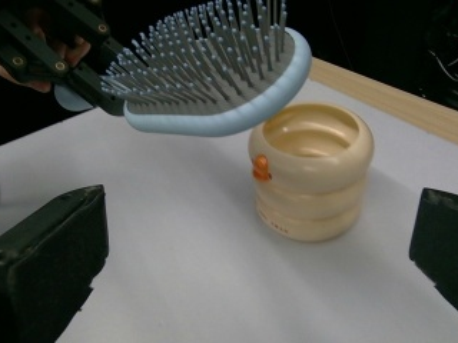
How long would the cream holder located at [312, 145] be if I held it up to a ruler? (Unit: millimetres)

125

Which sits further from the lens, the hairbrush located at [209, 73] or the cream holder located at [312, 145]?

cream holder

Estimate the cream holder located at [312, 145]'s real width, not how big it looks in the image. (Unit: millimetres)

88

